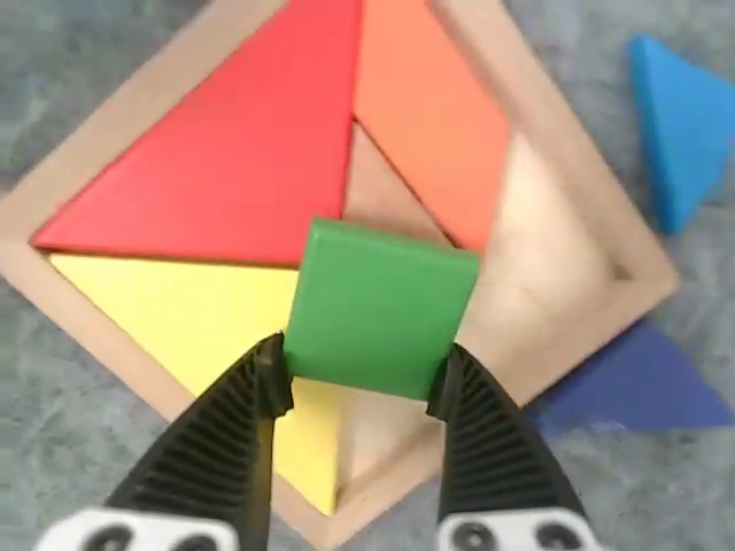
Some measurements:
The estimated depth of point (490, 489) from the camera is 8cm.
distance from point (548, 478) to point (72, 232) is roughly 11cm
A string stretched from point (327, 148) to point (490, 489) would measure 8cm.
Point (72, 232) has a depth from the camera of 12cm.
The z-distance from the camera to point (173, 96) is 12cm.
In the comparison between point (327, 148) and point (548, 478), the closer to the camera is point (548, 478).
